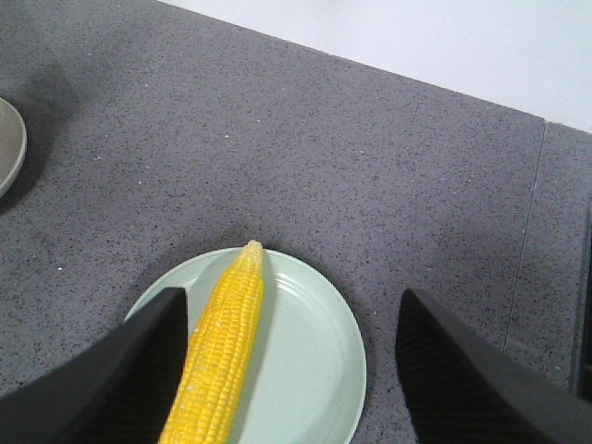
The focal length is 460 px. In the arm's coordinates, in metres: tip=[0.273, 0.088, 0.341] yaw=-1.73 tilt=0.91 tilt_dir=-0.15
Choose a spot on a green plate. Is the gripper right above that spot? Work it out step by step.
Green plate: at (305, 388)
Spot straight below the gripper: (290, 424)
Offset right in the image ≈ 0.011 m
Offset up in the image ≈ 0.024 m
Image right, in the arm's axes = (cos(yaw), sin(yaw)) = (cos(-1.73), sin(-1.73)) = (-0.159, -0.987)
Image up, in the arm's axes = (-sin(yaw), cos(yaw)) = (0.987, -0.159)
Move = offset right × image right + offset up × image up = 0.011 × (-0.159, -0.987) + 0.024 × (0.987, -0.159) = (0.022, -0.015) m
Target = tip + move = (0.273, 0.088) + (0.022, -0.015) = (0.295, 0.073) m
Length of the move = √(0.022² + (-0.015)²) = 0.027 m
Lined up (within 0.02 m)? 0.027 ≥ 0.02, so no
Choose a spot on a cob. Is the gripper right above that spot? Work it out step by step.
Cob: at (220, 344)
Spot straight below the gripper: (290, 424)
Offset right in the image ≈ -0.050 m
Offset up in the image ≈ 0.049 m
Image right, in the arm's axes = (cos(yaw), sin(yaw)) = (cos(-1.73), sin(-1.73)) = (-0.159, -0.987)
Image up, in the arm's axes = (-sin(yaw), cos(yaw)) = (0.987, -0.159)
Move = offset right × image right + offset up × image up = -0.050 × (-0.159, -0.987) + 0.049 × (0.987, -0.159) = (0.056, 0.042) m
Target = tip + move = (0.273, 0.088) + (0.056, 0.042) = (0.329, 0.130) m
Length of the move = √(0.056² + 0.042²) = 0.070 m
Lined up (within 0.02 m)? 0.070 ≥ 0.02, so no
